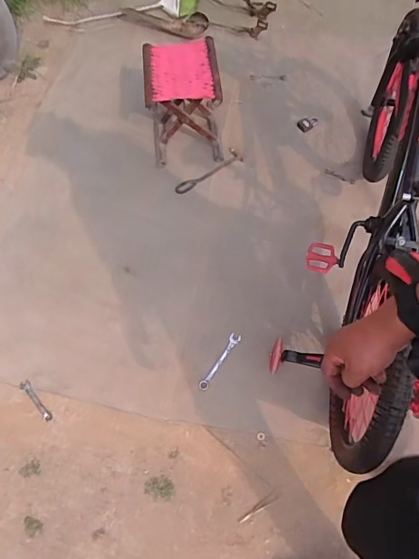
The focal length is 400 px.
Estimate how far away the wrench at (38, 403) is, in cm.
118.8
